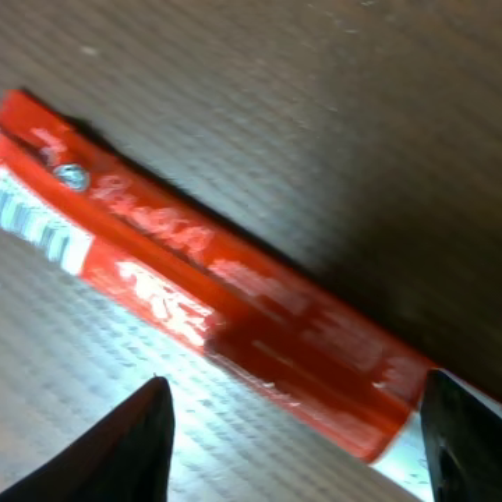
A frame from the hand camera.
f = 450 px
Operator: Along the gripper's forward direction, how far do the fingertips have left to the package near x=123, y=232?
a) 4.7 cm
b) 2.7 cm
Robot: b
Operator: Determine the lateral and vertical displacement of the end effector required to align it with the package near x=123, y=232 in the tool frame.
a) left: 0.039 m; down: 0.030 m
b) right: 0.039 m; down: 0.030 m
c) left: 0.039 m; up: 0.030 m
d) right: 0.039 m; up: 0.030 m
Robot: c
